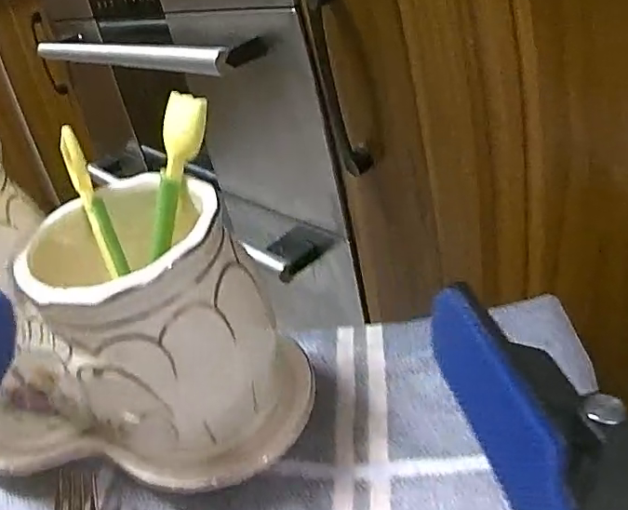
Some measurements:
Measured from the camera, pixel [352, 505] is 22 centimeters away.
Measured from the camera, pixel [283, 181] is 54 centimeters away.
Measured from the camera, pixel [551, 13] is 26 centimeters away.
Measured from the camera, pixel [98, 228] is 22 centimeters away.
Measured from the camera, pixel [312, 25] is 36 centimeters away.
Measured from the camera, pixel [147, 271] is 17 centimeters away.
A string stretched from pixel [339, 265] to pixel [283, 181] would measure 10 centimeters.
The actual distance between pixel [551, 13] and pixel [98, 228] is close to 24 centimeters.
